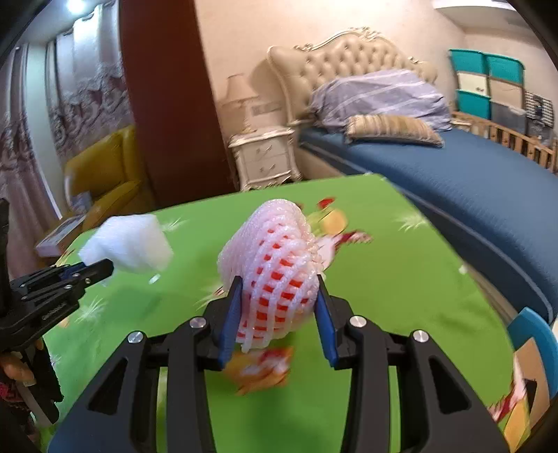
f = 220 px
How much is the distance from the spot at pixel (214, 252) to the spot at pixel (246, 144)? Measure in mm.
1328 mm
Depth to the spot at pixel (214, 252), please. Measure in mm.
254 mm
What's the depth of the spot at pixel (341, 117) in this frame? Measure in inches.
49 in
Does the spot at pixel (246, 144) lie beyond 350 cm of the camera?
no
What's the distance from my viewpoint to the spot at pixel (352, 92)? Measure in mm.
1191 mm
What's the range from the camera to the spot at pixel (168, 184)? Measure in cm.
64 cm
